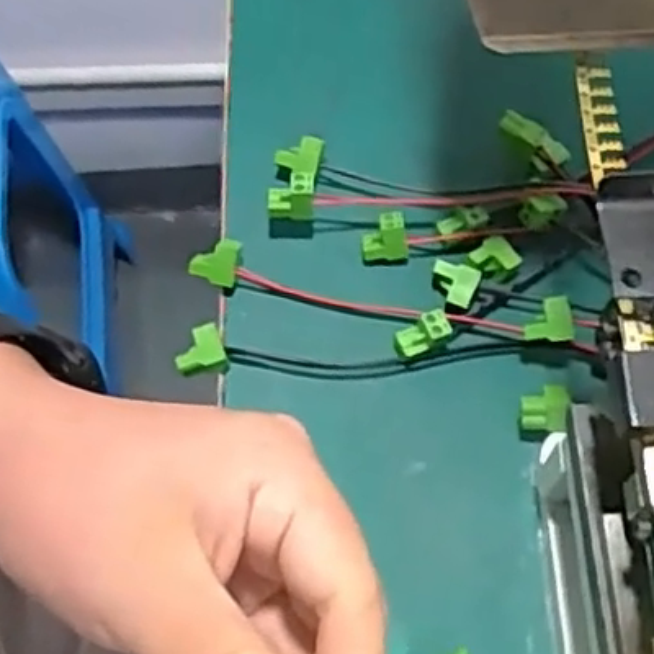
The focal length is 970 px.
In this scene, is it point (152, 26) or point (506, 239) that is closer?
point (506, 239)

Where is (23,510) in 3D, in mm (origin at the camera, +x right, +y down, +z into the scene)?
(-76, 46, 250)

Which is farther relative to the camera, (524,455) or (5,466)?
(524,455)

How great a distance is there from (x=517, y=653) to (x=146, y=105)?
33.92 inches

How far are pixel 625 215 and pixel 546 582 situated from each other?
13.4 cm

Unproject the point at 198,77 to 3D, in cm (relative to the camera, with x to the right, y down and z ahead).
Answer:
(-13.5, -26.4, 102.8)

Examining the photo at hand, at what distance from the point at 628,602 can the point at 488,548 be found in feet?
0.292

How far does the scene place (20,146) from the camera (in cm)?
101.6

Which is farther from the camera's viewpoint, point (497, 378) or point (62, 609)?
point (497, 378)

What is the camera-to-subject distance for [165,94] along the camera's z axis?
105.2 cm

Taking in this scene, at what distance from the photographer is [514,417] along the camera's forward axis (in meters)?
0.355

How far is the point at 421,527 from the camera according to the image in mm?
347

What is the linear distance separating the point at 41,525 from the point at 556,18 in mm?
202

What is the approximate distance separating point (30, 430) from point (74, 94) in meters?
0.843

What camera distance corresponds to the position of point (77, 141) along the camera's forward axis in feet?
3.626

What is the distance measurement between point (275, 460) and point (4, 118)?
82.3 centimetres

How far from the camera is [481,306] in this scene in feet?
1.235

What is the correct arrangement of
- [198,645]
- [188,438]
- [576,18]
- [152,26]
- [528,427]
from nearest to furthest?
[198,645], [188,438], [576,18], [528,427], [152,26]

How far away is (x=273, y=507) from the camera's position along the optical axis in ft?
0.805

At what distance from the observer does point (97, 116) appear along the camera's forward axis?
1076mm

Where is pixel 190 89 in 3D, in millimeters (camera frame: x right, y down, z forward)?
(-147, -257, 1046)

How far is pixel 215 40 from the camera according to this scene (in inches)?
39.33

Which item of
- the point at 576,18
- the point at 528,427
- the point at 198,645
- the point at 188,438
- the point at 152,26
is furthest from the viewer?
the point at 152,26
